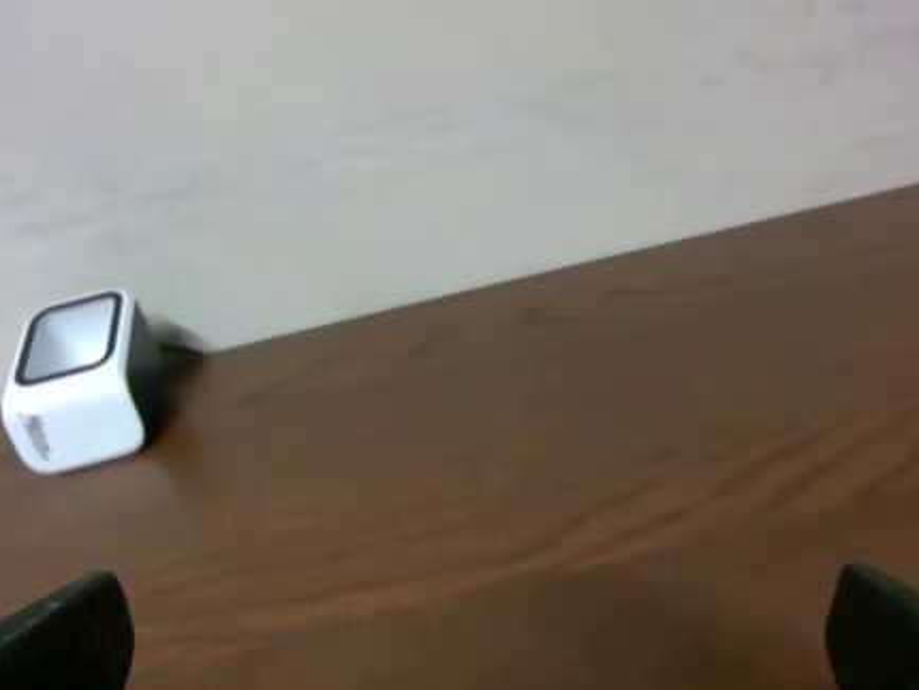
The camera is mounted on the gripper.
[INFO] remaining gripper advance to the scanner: 34.0 cm
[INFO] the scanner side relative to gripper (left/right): left
